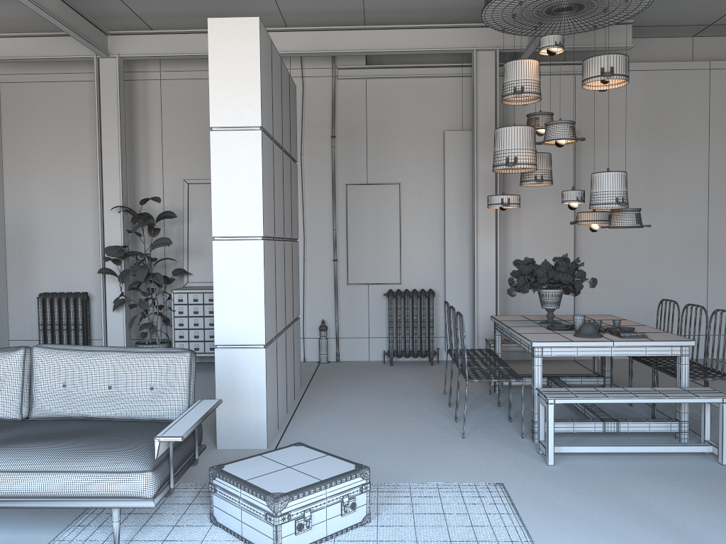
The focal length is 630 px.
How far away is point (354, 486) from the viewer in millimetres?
3411

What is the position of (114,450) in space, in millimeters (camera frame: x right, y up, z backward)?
(-1293, -928, -3272)

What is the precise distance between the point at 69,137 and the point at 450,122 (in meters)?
5.05

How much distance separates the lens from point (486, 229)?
7654 millimetres

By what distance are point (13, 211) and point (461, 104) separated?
6.13 m

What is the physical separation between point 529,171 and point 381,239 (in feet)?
8.91

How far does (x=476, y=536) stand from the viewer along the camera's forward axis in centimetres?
331

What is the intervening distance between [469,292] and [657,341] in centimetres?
349

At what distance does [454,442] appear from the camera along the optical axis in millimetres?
4899

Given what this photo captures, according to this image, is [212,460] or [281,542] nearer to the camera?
[281,542]

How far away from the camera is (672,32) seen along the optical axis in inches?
328

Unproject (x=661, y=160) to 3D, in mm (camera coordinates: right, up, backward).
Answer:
(3873, 1451, -8169)

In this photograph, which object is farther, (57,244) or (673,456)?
(57,244)

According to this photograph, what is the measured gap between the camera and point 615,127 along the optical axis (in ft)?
26.8

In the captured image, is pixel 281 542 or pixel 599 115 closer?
pixel 281 542

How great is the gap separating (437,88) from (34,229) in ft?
18.6

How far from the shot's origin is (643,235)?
8.22m

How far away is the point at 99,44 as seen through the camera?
7.44 m

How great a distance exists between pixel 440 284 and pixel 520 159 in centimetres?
291

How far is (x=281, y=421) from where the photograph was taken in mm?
5454

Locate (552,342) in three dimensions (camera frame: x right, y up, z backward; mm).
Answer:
(1443, -537, -4785)

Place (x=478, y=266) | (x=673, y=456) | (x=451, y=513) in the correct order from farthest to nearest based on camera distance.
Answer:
(x=478, y=266) > (x=673, y=456) > (x=451, y=513)

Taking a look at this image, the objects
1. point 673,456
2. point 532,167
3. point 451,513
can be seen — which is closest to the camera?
point 451,513
